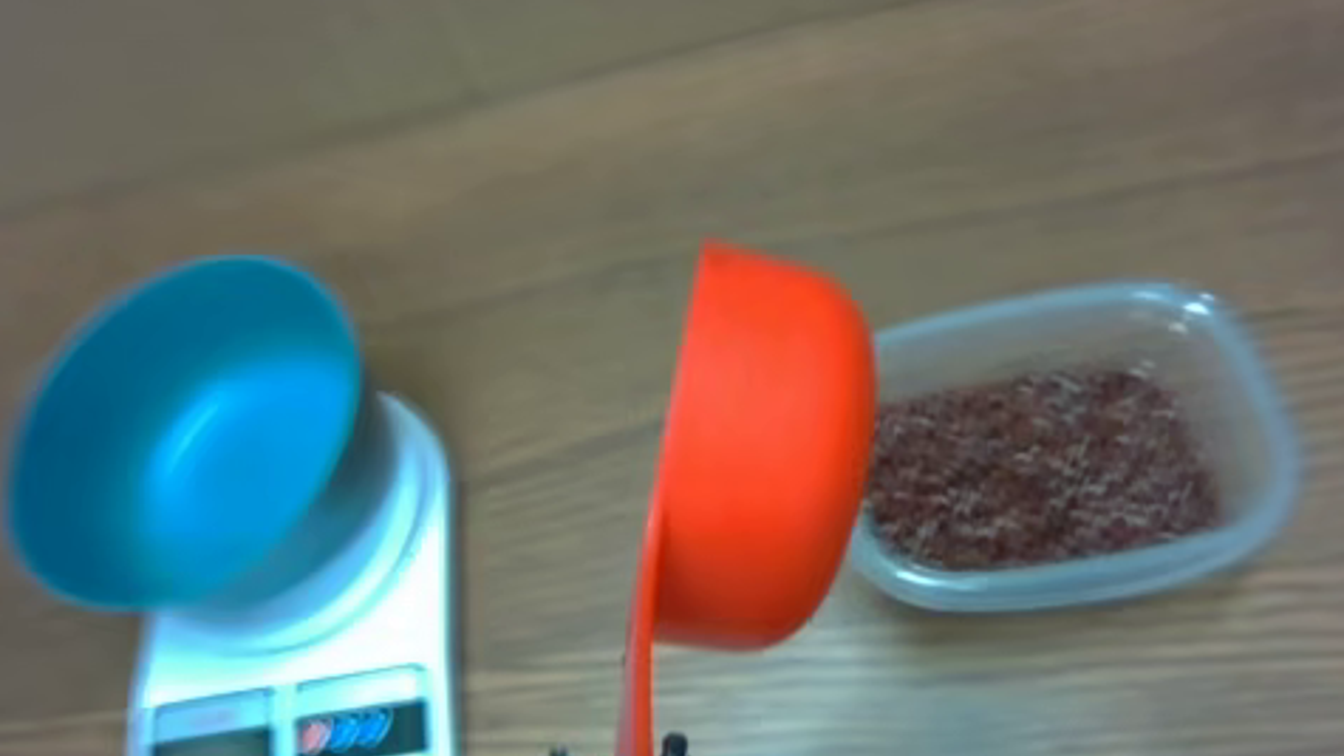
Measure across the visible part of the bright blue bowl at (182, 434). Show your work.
Real span ~ 16.7 cm
Opposite edges: (37, 578), (323, 292)
Span in pixels = sqrt((323 - 37)**2 + (578 - 292)**2) = 404 px
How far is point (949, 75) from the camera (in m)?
0.515
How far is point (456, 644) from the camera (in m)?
0.430
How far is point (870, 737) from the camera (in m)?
0.376
